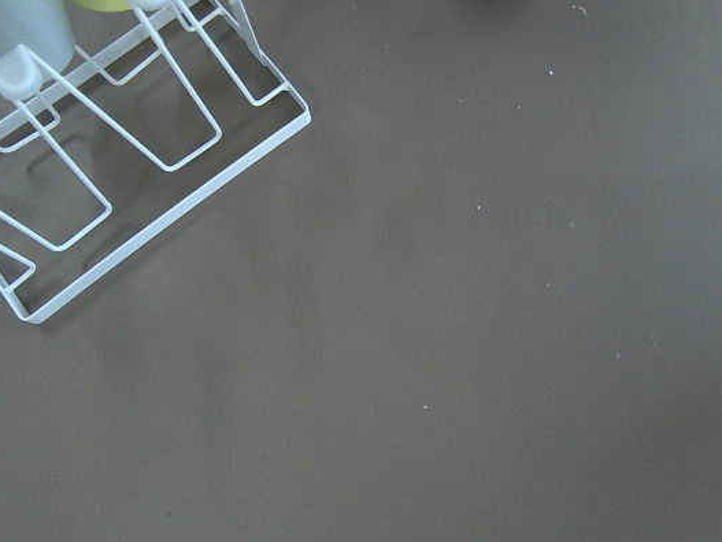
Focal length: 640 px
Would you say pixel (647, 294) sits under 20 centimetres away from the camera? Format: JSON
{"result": false}

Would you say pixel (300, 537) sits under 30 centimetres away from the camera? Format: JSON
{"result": false}

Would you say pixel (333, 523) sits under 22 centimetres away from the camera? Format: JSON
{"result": false}

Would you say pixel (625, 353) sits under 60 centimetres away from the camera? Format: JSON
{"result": true}

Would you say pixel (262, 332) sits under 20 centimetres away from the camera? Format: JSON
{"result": false}

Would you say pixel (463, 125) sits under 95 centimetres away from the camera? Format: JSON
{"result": true}

